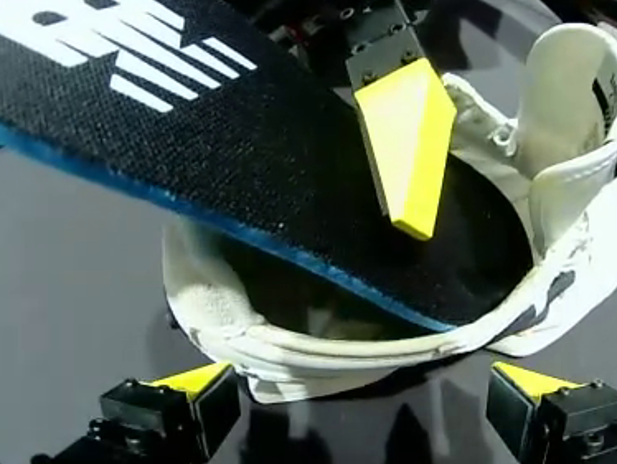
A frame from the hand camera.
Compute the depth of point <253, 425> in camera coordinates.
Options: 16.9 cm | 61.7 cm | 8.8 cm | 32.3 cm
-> 16.9 cm
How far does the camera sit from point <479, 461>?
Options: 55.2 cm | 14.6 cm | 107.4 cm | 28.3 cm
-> 14.6 cm
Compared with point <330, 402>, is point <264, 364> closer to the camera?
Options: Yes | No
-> Yes
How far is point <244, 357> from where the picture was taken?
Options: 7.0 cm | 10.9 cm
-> 10.9 cm
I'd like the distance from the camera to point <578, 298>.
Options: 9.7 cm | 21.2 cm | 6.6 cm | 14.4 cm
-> 14.4 cm
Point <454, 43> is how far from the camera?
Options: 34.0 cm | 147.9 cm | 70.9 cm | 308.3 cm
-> 34.0 cm
